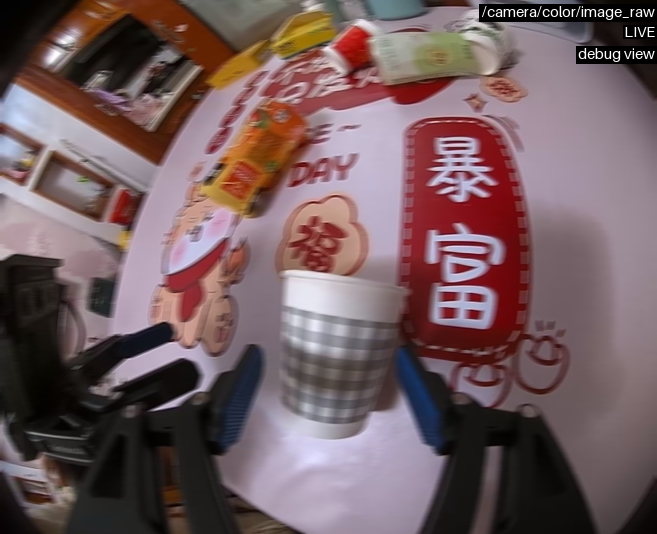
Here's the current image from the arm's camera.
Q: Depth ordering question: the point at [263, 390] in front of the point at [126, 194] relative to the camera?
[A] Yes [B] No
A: [A] Yes
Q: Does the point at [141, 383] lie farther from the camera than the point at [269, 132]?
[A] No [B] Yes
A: [A] No
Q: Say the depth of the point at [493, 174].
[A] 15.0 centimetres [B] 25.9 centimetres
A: [A] 15.0 centimetres
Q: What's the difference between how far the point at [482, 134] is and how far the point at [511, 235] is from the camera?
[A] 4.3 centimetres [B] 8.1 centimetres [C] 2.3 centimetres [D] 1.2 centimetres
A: [C] 2.3 centimetres
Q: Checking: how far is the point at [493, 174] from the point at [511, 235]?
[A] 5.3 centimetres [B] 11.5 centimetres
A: [A] 5.3 centimetres
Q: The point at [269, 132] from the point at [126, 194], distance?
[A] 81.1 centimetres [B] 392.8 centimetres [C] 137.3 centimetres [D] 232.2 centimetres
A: [C] 137.3 centimetres
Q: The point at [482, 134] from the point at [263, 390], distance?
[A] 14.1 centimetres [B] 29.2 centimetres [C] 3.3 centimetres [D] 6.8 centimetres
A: [B] 29.2 centimetres
